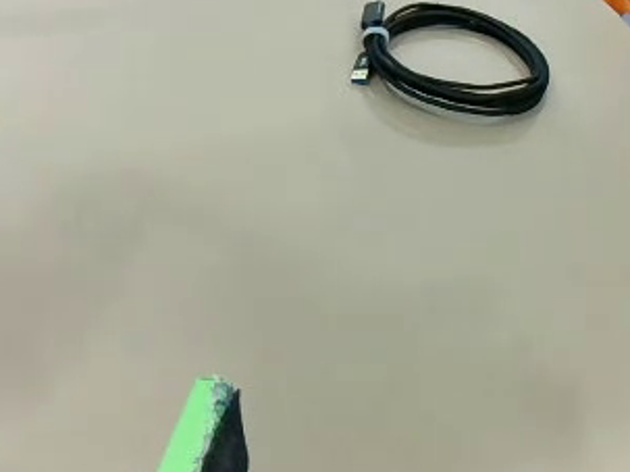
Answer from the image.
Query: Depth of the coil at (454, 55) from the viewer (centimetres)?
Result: 59.4 cm
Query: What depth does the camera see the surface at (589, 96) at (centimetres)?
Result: 56.5 cm
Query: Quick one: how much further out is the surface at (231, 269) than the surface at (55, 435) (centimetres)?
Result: 7.8 cm
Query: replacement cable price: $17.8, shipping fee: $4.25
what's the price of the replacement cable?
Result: $17.8
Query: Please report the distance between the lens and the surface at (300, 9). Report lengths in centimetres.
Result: 62.8 cm
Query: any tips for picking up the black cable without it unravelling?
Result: grip the bundled strands together, gently
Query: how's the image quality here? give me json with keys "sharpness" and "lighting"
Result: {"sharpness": "a bit soft", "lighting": "bright enough to see clearly"}
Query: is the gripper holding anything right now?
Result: no, nothing visible
